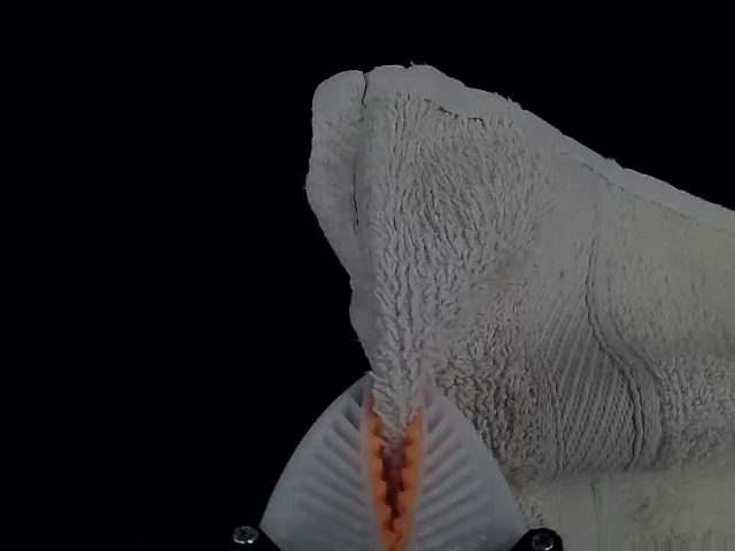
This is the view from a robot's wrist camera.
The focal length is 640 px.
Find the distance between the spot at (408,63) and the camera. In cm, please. I'd estimate 25.7 centimeters.
